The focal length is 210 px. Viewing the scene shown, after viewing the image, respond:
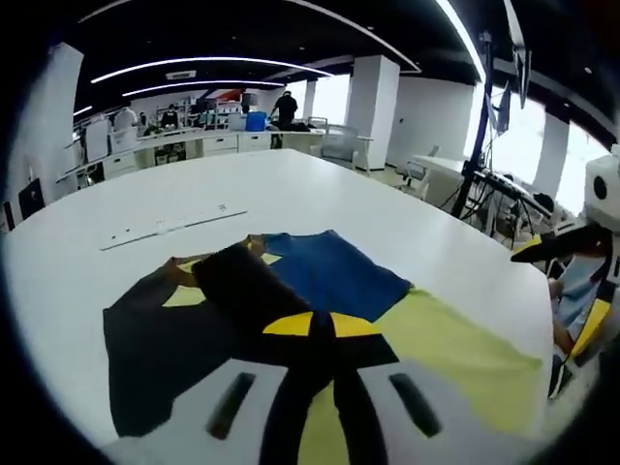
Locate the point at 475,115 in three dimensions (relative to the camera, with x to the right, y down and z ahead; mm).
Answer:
(3363, -2407, 2939)

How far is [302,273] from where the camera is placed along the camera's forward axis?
0.763ft

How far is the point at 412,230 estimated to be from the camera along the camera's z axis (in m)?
0.371

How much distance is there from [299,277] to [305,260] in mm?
33

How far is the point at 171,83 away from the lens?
12.153 feet

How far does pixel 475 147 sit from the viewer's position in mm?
539

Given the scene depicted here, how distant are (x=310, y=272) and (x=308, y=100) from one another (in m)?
6.761

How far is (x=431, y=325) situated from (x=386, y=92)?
474.7 cm

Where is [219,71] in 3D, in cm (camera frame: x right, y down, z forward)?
(-307.2, -480.8, 435.2)

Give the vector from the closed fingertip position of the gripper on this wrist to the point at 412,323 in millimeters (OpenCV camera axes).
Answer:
(100, 50, 58)

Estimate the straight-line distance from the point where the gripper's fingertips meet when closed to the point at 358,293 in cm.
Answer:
10.4

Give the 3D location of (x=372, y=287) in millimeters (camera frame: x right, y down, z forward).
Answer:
(61, 69, 223)

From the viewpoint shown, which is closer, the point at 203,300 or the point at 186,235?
the point at 203,300

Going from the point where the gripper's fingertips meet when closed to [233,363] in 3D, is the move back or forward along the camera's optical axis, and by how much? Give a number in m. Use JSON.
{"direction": "back", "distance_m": 0.065}

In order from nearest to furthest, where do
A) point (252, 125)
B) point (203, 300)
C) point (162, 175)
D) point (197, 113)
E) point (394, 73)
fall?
point (203, 300)
point (162, 175)
point (252, 125)
point (394, 73)
point (197, 113)

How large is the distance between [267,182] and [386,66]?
15.003 feet

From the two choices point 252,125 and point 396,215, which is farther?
point 252,125

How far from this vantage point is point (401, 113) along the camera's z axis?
4.272 m

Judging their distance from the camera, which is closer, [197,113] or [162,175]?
[162,175]

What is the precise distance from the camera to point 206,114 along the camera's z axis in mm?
4338

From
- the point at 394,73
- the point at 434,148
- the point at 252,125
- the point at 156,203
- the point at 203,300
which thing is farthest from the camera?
the point at 394,73

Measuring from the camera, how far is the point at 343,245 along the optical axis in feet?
0.937

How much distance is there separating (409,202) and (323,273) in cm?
37.7

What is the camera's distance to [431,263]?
11.06 inches

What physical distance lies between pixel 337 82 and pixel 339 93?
0.396m

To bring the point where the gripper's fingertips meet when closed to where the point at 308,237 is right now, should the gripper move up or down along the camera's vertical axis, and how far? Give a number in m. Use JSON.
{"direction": "up", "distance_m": 0.035}

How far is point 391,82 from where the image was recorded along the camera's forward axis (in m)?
3.522
